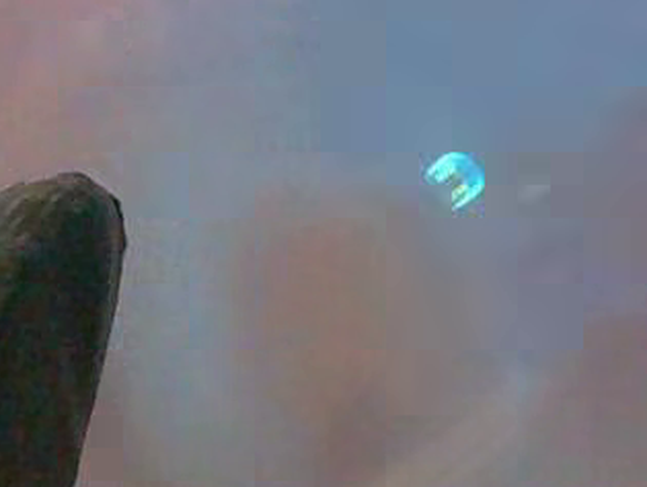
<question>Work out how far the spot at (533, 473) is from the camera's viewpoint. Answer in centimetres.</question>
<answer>14.9 centimetres.</answer>
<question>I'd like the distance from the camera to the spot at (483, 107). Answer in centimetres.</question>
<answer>15.9 centimetres.</answer>
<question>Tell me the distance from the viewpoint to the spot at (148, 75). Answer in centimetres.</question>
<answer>15.9 centimetres.</answer>
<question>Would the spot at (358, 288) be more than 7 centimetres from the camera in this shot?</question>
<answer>Yes.</answer>
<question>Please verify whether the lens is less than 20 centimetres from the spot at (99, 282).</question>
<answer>Yes.</answer>
